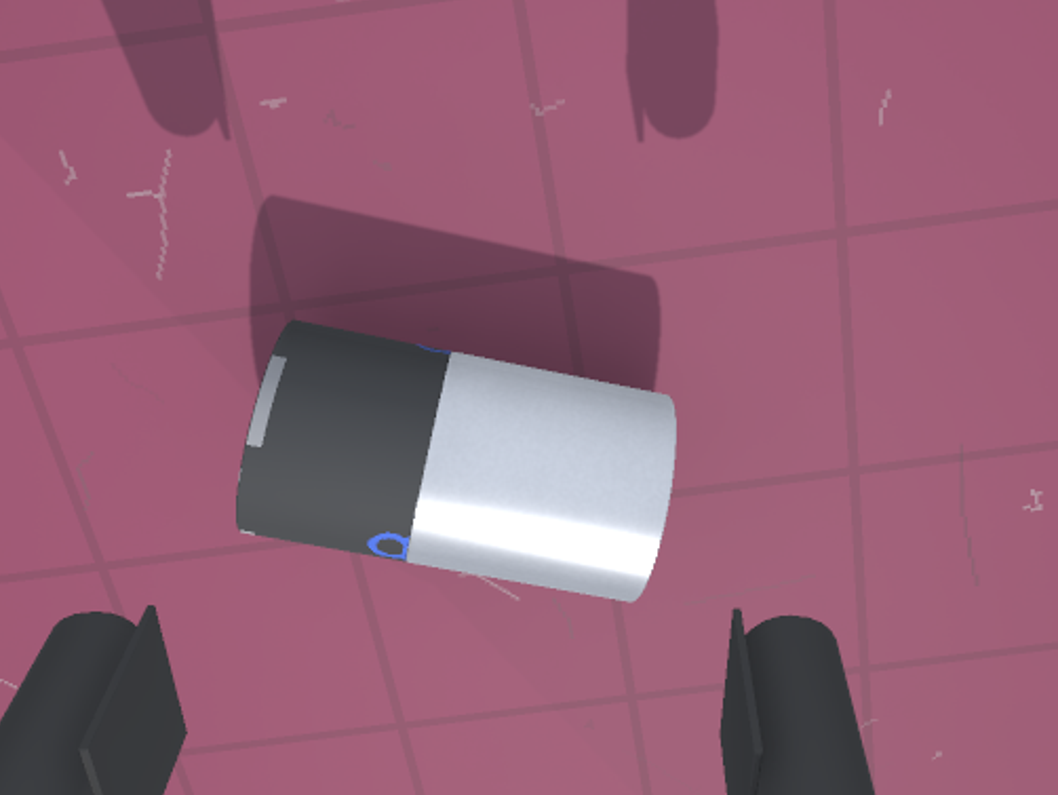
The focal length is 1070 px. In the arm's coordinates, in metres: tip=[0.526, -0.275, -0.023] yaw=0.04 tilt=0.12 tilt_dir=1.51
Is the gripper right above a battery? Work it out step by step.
Battery: pixel (458, 462)
Going straight down, the gripper lands at: (481, 471)
Gap right in the image ~ -0.003 m
Gap up in the image ~ 0.001 m
Image right, in the arm's axes = (cos(yaw), sin(yaw)) = (cos(0.04), sin(0.04)) = (0.999, 0.040)
Image up, in the arm's axes = (-sin(yaw), cos(yaw)) = (-0.040, 0.999)
Move = gap right * image right + gap up * image up = -0.003 * (0.999, 0.040) + 0.001 * (-0.040, 0.999) = (-0.003, 0.001) m
Goal = tip + move = (0.526, -0.275) + (-0.003, 0.001) = (0.523, -0.274) m
Length of the move = sqrt((-0.003)**2 + 0.001**2) = 0.003 m
Lined up (within 0.02 m)? 0.003 < 0.02, so yes
